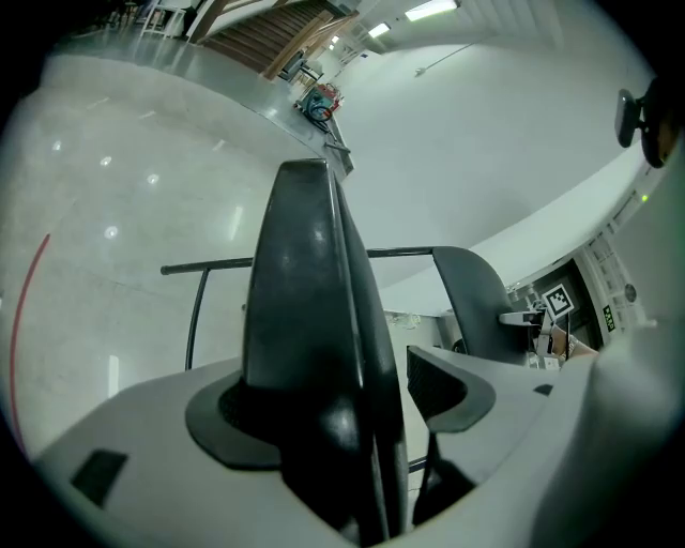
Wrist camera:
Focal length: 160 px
Input: Estimate the distance that separates point (x=236, y=273) and point (x=389, y=225). In cm, please. Just the number.
Output: 77.7
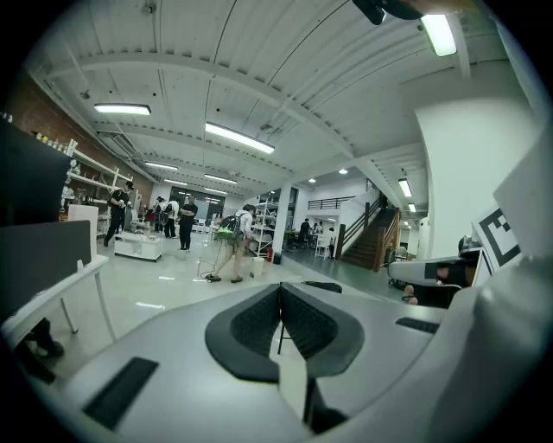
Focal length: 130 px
Input: Estimate the distance that separates point (x=274, y=242) and point (x=345, y=151). In cm, please. Just the number.
Output: 315.2
